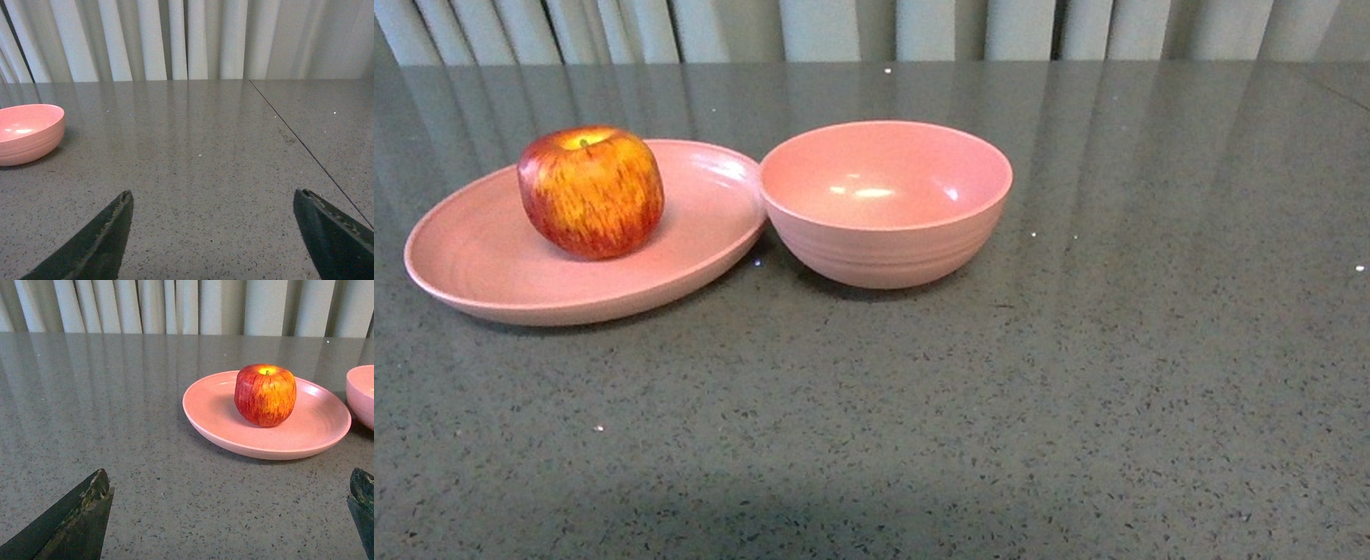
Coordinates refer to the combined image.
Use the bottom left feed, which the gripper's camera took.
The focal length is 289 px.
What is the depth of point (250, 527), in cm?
21.6
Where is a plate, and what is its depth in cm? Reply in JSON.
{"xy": [213, 416], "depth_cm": 35.1}
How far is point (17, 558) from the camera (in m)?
0.062
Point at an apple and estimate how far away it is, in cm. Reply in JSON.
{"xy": [264, 394], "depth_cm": 29.3}
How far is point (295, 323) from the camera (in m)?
0.749
